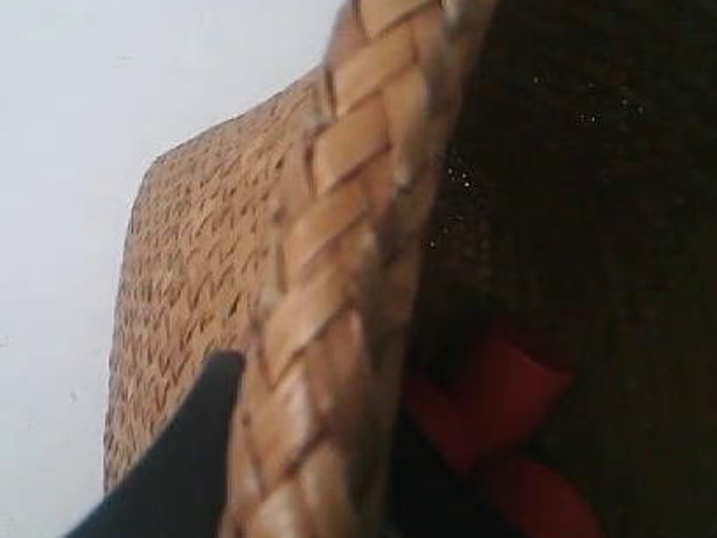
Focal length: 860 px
Tell which is farther away: the surface at (342, 265) or the surface at (2, 86).

the surface at (2, 86)

Tell which is farther away: the surface at (55, 521) or the surface at (191, 437).

the surface at (55, 521)

Tell which is farther away: the surface at (9, 456) or the surface at (220, 21).

the surface at (220, 21)

Find the distance between the surface at (391, 158) and the camera. (Unit: cm)

about 6.5 cm

How far are the surface at (2, 86) and the surface at (391, 158) from each other? (Unit: cm)

about 46.6 cm

Give the 3D distance separating the surface at (55, 521) and the surface at (220, 21). (Unit: cm)

about 33.7 cm

Taking depth into account, what's the distance between the surface at (342, 265) and the surface at (191, 437)? (Unit: cm)

about 3.6 cm

